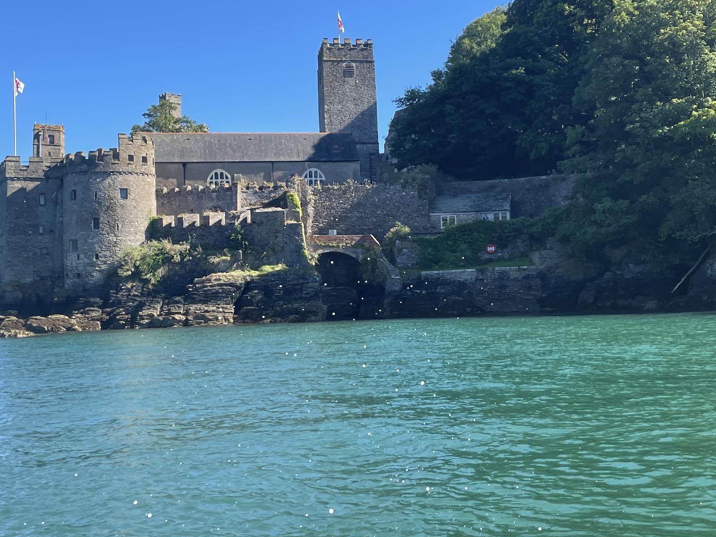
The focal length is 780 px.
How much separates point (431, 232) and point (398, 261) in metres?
5.02

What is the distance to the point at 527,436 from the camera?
12.8 metres

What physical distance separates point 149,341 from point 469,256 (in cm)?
1974

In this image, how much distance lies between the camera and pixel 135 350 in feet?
108

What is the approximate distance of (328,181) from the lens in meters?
61.2

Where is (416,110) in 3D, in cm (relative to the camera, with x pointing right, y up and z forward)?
(461, 1233, 6027)

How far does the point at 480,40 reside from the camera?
239ft

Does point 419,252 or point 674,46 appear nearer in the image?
point 674,46

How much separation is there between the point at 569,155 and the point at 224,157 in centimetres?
2660

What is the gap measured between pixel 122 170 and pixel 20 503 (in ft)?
149

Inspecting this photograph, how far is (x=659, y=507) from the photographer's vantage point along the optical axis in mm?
8965

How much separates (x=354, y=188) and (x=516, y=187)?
11101 mm

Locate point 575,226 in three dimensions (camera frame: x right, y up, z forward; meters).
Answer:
(12.16, 2.34, 42.71)

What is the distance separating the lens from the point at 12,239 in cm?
5601

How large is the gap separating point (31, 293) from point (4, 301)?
1.68 m

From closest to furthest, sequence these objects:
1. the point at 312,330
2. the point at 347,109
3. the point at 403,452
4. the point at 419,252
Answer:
the point at 403,452 < the point at 312,330 < the point at 419,252 < the point at 347,109

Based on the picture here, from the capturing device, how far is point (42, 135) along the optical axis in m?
58.6

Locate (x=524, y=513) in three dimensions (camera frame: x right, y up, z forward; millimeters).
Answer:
(1975, -2901, 9160)

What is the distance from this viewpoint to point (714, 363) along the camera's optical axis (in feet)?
63.2

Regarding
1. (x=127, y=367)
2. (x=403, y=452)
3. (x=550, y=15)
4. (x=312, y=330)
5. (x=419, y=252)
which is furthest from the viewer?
(x=550, y=15)

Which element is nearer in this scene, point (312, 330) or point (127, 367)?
point (127, 367)

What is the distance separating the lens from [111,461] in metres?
13.2

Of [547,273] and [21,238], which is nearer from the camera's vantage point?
[547,273]
